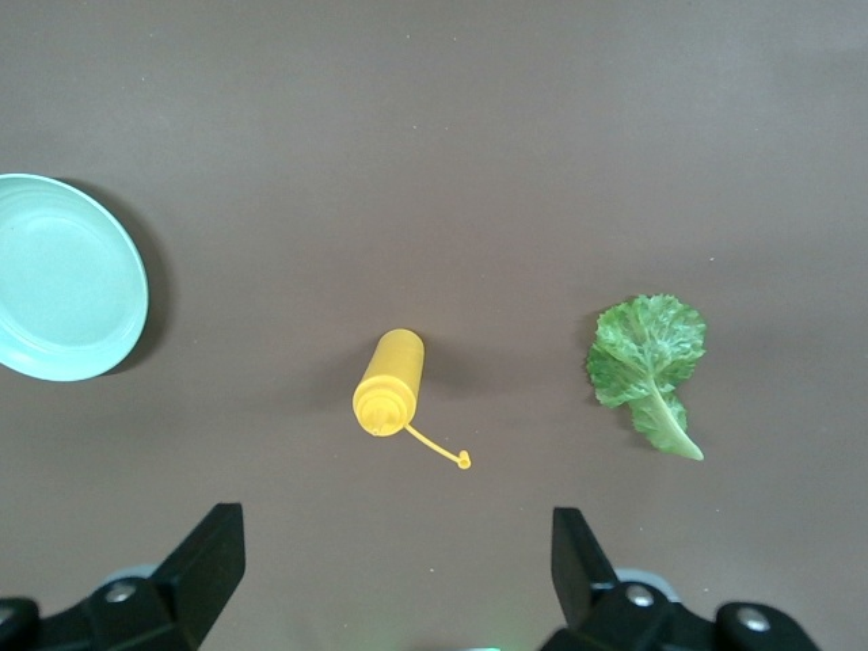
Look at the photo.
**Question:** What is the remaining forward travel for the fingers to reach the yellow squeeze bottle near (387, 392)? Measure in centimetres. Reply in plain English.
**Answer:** 22.0cm in the pointing direction.

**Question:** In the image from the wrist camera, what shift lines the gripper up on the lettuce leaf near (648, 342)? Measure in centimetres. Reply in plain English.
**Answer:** I'd say 21.7cm right and 0.6cm up.

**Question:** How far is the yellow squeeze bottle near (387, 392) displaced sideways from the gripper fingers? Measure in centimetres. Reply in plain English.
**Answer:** 2.4cm left to line up with the yellow squeeze bottle near (387, 392).

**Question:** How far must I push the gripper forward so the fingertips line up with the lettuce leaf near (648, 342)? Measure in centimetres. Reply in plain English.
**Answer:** About 34.0cm along the axis.

